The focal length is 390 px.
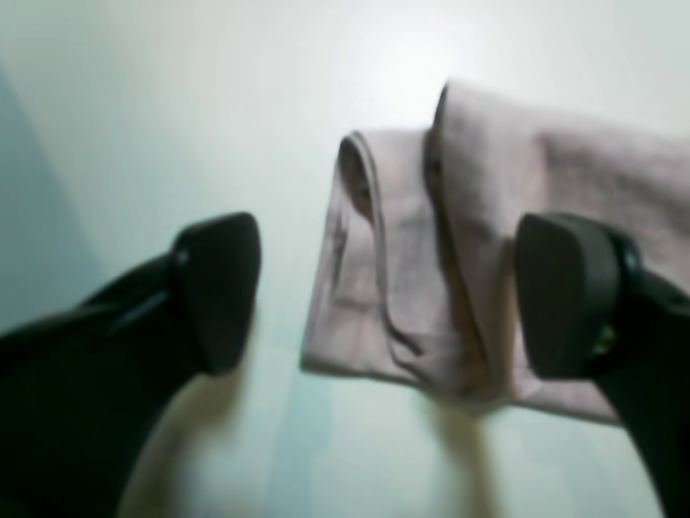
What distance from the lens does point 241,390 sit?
0.151 meters

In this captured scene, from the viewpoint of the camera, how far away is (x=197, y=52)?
16.0 centimetres

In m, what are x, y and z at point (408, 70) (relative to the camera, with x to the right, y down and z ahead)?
(0.026, -0.075, 0.154)

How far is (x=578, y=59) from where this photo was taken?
152mm

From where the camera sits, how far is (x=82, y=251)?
158 millimetres

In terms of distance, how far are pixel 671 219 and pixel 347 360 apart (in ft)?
0.405

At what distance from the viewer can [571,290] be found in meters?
0.067

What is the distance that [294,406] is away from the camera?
150mm

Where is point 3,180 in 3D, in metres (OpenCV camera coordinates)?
(-0.128, -0.030, 0.162)

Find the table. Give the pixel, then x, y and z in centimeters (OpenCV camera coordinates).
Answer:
(141, 107), at (-7.7, -5.8, 16.0)

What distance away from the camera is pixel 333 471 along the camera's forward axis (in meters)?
0.147

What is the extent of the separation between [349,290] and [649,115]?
5.66 inches

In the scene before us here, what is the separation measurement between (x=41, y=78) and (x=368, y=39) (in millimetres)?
126

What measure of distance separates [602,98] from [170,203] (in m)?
0.178

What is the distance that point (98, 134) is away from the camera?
0.525 ft
